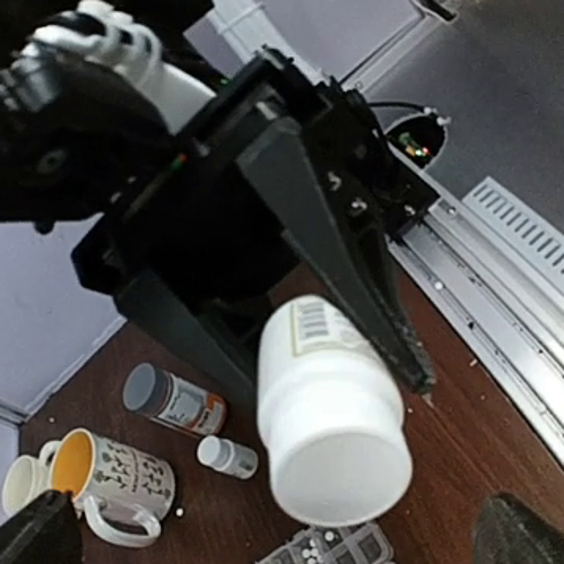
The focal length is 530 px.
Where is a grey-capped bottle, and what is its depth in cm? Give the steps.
Position in the image: (172, 400)
Edge pixels: (164, 425), (184, 380)
Span in the image = sqrt((184 - 164)**2 + (425 - 380)**2) = 49 px
Real span ~ 5.1 cm
Depth = focal length * real span / span in the image = 530 * 5.1 / 49 = 55.2 cm
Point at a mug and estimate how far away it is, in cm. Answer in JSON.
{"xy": [114, 479], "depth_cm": 48.8}
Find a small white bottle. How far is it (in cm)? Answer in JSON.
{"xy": [229, 456], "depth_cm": 47.9}
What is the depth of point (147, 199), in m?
0.160
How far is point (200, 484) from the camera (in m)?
0.538
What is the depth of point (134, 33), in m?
0.125
